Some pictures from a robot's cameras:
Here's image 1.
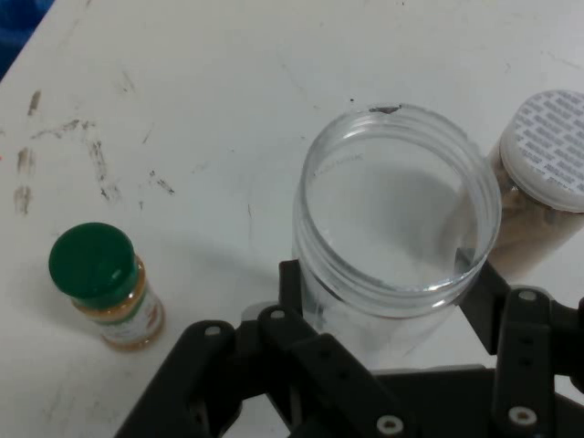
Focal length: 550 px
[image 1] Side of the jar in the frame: left.
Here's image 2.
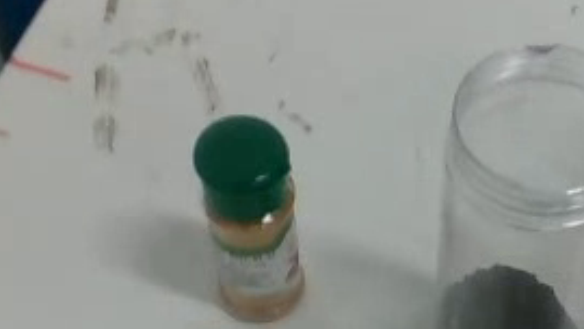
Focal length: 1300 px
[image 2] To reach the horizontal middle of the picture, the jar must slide left.
